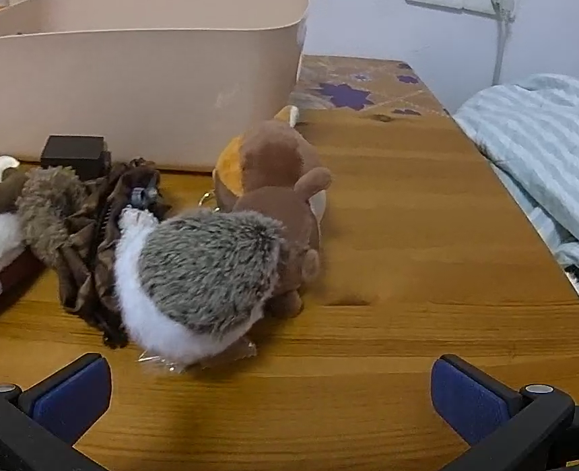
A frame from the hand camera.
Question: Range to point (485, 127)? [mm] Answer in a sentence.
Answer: The distance between the lens and point (485, 127) is 504 mm.

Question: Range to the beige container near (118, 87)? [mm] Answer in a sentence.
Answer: The distance between the lens and the beige container near (118, 87) is 327 mm.

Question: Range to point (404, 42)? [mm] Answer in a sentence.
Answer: The distance between the lens and point (404, 42) is 662 mm.

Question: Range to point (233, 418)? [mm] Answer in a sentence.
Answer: The distance between the lens and point (233, 418) is 215 mm.

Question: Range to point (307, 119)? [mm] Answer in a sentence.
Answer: The distance between the lens and point (307, 119) is 483 mm.

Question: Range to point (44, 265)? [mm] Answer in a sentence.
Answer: The distance between the lens and point (44, 265) is 285 mm.

